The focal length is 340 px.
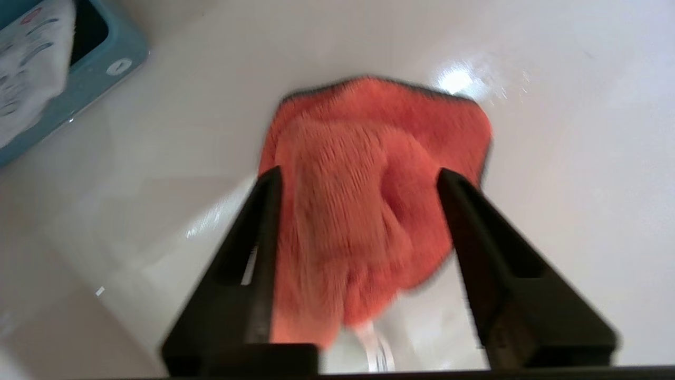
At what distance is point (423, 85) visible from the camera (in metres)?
0.193

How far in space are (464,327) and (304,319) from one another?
12.7 cm

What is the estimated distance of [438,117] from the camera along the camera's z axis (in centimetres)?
18.3

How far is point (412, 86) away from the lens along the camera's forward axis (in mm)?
188

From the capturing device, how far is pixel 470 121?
18.5 centimetres

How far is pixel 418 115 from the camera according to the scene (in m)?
0.181

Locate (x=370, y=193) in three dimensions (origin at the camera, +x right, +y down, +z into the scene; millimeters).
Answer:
(12, 1, 135)

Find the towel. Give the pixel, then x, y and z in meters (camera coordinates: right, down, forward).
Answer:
(364, 200), at (0.010, 0.004, 0.133)

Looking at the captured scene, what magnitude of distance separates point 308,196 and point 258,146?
82mm

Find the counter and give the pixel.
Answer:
(580,158)

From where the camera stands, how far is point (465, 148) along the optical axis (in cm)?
18.4

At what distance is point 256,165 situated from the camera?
0.198 metres

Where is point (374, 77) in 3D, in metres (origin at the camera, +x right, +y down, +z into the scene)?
(0.018, -0.059, 0.177)

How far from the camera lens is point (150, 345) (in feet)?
0.691

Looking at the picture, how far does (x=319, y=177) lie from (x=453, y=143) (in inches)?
3.49
